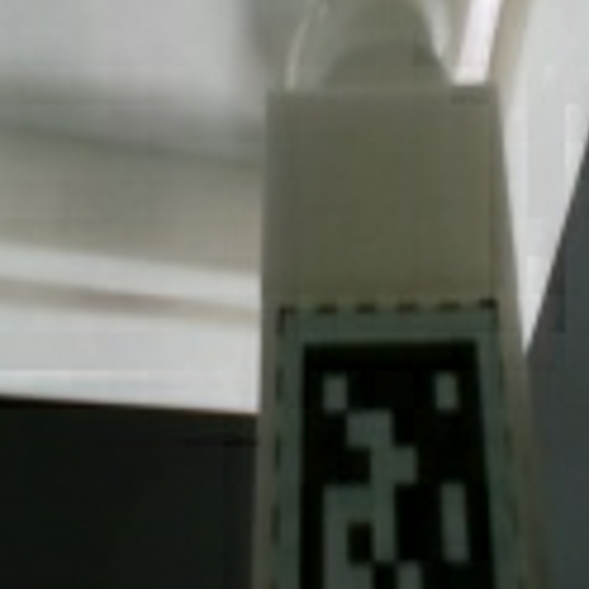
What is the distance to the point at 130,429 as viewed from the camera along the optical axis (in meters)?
0.260

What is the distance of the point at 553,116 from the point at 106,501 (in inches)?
7.00

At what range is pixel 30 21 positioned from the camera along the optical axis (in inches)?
7.57

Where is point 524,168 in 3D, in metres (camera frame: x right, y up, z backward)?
(0.055, 0.017, -0.176)

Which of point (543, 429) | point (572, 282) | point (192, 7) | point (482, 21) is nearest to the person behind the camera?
point (482, 21)

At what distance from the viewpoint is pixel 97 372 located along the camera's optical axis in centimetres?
20.4

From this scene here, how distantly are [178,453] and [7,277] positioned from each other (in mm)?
85

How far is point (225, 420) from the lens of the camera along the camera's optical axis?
10.18 inches

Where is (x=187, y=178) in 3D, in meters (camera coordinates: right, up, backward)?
(-0.029, 0.018, -0.204)

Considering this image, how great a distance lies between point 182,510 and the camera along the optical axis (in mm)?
279

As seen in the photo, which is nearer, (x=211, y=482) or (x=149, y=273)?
(x=149, y=273)

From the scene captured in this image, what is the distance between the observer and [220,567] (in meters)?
0.295

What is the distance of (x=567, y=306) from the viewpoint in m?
0.237

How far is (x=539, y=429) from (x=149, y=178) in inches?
5.77

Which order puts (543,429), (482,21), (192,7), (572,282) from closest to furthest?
(482,21) → (192,7) → (572,282) → (543,429)

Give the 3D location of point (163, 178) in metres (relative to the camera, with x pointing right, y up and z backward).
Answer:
(-0.035, 0.018, -0.204)

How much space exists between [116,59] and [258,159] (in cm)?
4.0

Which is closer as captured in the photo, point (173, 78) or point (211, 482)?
point (173, 78)

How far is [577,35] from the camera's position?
161mm

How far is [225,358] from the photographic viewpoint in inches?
7.97

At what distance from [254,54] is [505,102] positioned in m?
0.066

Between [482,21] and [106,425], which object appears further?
[106,425]

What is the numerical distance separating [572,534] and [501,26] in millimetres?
169
